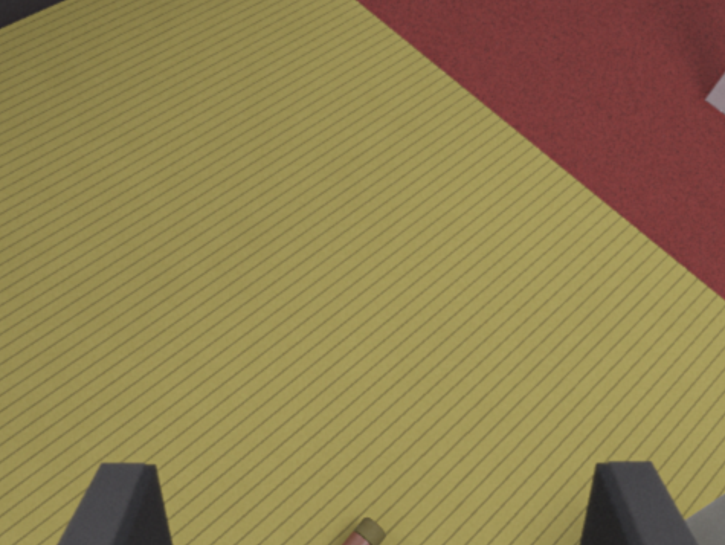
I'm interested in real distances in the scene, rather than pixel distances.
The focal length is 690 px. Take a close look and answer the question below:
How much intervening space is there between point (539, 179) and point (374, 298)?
170 millimetres

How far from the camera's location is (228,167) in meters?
0.510

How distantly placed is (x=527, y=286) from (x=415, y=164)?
12.7cm

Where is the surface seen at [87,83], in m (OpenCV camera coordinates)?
(-0.210, -0.144, 0.536)

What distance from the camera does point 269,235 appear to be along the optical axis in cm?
48.4

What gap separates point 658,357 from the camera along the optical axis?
46.7 cm

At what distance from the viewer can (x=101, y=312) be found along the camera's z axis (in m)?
0.442

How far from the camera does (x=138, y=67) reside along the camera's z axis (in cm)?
54.9

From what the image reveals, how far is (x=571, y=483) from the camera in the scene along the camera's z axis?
41.7 cm

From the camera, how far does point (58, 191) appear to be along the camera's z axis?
48.4cm

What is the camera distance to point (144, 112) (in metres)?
0.528

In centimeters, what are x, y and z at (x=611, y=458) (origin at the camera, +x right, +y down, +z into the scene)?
(15.4, 11.6, 42.7)

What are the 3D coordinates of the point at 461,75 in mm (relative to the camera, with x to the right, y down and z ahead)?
(250, -495, 1765)

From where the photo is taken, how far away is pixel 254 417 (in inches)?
16.42

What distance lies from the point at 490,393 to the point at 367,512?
0.360 ft
